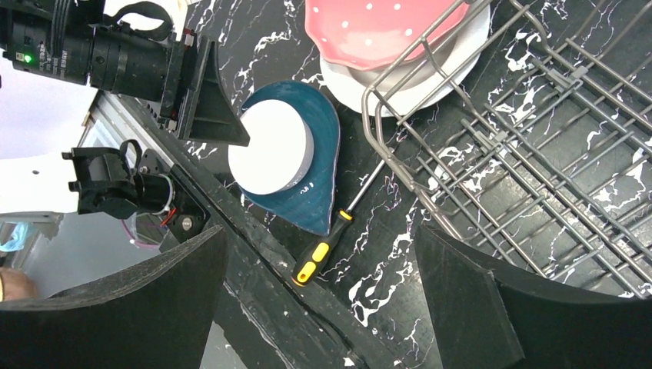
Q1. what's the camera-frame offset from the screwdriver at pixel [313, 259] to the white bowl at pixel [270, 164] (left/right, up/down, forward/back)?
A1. 49 millimetres left, 107 millimetres up and 4 millimetres forward

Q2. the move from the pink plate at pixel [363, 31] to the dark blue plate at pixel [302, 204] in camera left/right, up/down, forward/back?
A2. 69 millimetres left, 189 millimetres down and 45 millimetres forward

